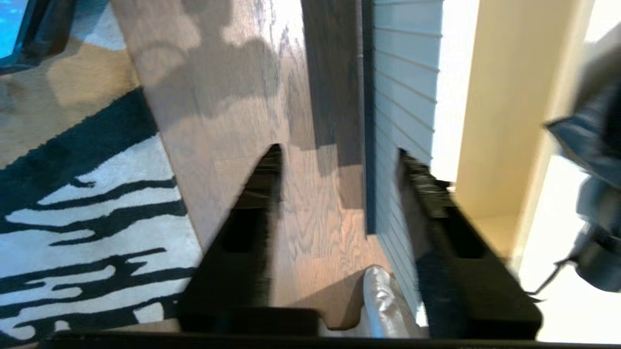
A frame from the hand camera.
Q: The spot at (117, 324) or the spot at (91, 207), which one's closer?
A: spot at (91, 207)
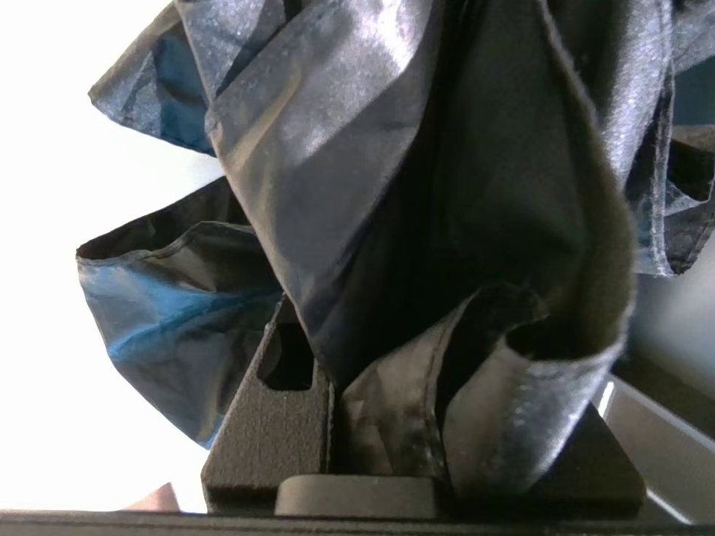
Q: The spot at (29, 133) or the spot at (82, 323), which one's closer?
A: spot at (29, 133)
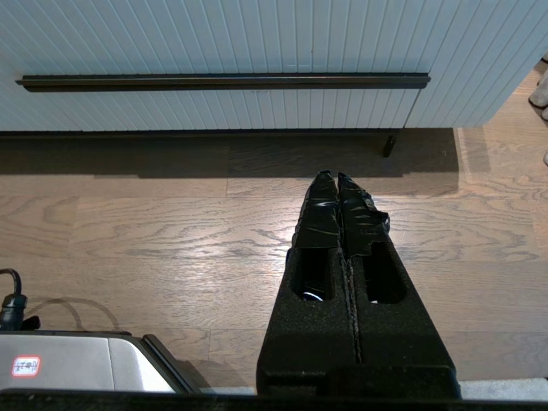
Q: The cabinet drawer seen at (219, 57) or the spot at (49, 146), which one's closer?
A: cabinet drawer seen at (219, 57)
